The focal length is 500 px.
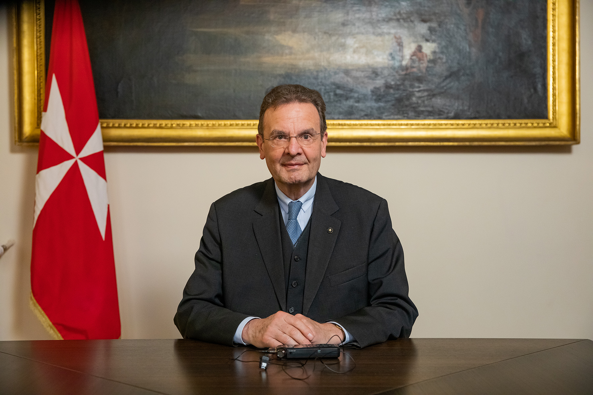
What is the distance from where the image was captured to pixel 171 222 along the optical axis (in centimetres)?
349

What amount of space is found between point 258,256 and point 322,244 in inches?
11.6

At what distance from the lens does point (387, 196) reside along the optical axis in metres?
3.45

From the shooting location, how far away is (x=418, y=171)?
11.3 ft

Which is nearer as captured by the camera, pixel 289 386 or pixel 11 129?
pixel 289 386

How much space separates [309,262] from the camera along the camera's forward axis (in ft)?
7.02

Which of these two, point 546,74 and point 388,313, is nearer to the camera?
point 388,313

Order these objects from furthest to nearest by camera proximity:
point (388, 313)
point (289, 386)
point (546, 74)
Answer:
point (546, 74) → point (388, 313) → point (289, 386)

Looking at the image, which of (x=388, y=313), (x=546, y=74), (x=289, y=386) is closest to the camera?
(x=289, y=386)

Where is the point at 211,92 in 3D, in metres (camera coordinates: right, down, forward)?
(-0.58, -0.72, 3.39)

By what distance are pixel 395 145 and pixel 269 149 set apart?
1.36m

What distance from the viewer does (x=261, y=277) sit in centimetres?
219

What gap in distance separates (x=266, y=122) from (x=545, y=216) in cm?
222

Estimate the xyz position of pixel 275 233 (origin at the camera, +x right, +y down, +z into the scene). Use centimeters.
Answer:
(-9, 17, 225)

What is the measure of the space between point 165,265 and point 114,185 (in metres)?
0.67

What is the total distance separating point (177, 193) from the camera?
11.4ft

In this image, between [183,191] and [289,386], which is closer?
[289,386]

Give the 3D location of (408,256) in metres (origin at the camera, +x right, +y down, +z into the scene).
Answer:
(0.78, 0.41, 3.46)

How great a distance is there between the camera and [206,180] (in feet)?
11.4

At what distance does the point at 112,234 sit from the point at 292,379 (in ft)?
8.04

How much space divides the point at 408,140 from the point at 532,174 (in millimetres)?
903

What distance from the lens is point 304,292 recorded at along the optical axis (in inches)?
83.0

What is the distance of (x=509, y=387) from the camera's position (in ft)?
4.28
